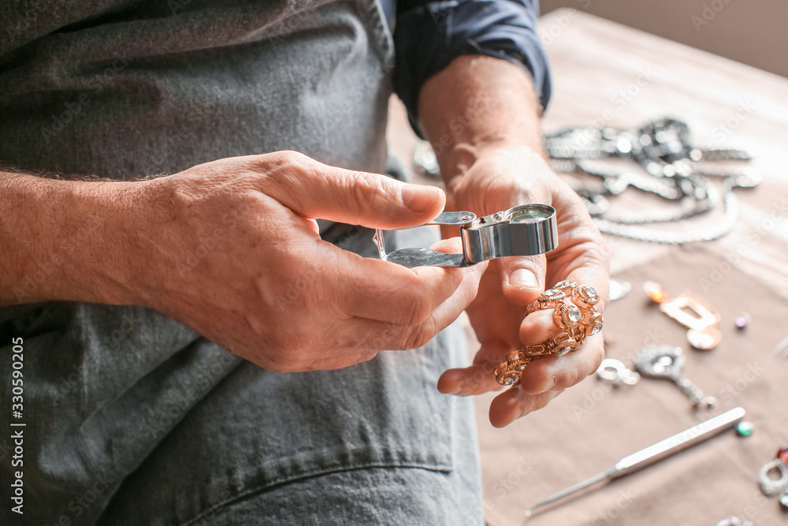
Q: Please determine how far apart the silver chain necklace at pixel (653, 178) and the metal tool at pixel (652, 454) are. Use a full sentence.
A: Taking depth into account, the silver chain necklace at pixel (653, 178) and the metal tool at pixel (652, 454) are 0.254 meters apart.
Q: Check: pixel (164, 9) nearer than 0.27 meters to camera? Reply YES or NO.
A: NO
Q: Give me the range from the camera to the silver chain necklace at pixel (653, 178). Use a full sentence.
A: Looking through the camera, the silver chain necklace at pixel (653, 178) is about 0.601 meters away.
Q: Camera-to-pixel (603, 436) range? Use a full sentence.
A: The camera sees pixel (603, 436) at a depth of 0.434 meters.
